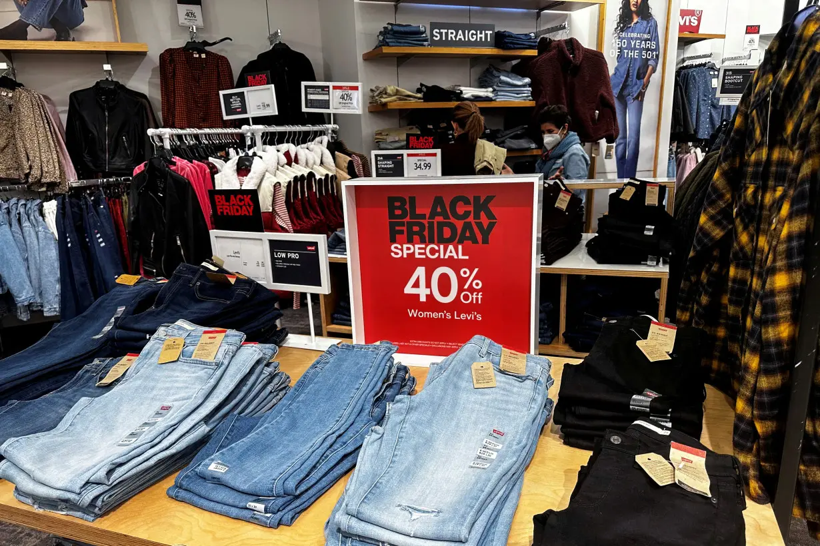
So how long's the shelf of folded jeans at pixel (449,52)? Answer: about 1.04m
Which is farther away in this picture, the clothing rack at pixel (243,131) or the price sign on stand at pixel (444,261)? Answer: the clothing rack
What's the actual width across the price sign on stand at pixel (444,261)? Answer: about 0.53m
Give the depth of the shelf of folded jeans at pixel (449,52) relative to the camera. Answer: about 4.06m
